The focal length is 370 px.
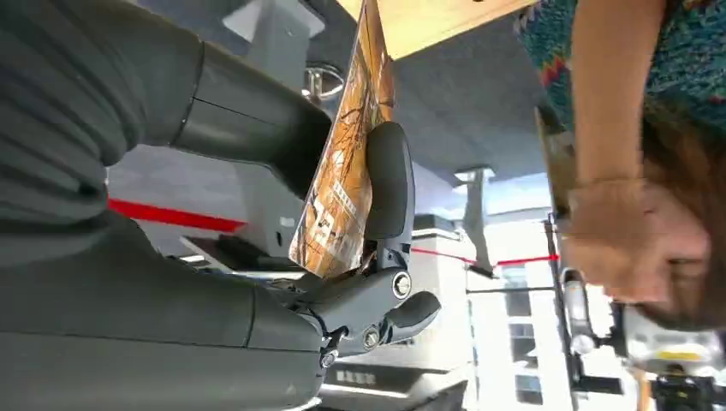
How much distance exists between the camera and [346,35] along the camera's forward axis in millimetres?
1569

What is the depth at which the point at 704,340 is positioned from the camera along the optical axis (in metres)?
1.280

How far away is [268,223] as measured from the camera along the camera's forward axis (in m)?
1.173

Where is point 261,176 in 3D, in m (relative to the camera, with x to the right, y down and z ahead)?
(-0.331, -0.102, 1.202)

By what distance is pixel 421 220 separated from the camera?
4.841 metres

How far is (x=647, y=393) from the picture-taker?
4.627 feet

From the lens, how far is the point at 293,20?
1378 millimetres

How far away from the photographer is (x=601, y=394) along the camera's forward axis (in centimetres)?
414.5

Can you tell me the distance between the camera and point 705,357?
128.0 centimetres
